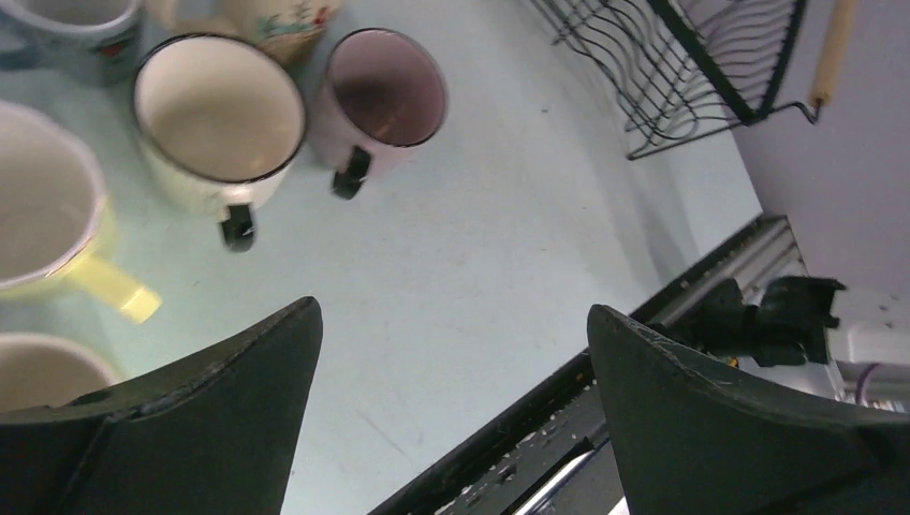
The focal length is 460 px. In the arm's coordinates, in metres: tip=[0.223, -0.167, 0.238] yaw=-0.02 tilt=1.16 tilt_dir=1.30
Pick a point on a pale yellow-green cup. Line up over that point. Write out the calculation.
Pale yellow-green cup: pixel (58, 231)
Where the gripper would land: (304, 339)
Error right in the picture ≈ -0.153 m
Error up in the picture ≈ 0.062 m
Picture right, in the arm's axes = (cos(yaw), sin(yaw)) = (cos(-0.02), sin(-0.02)) = (1.000, -0.020)
Picture up, in the arm's axes = (-sin(yaw), cos(yaw)) = (0.020, 1.000)
Move = error right × picture right + error up × picture up = -0.153 × (1.000, -0.020) + 0.062 × (0.020, 1.000) = (-0.152, 0.065) m
New position = tip + move = (0.223, -0.167) + (-0.152, 0.065) = (0.071, -0.102) m
Distance to move = √((-0.152)² + 0.065²) = 0.165 m
Already lined up (within 0.02 m)? 0.165 ≥ 0.02, so no
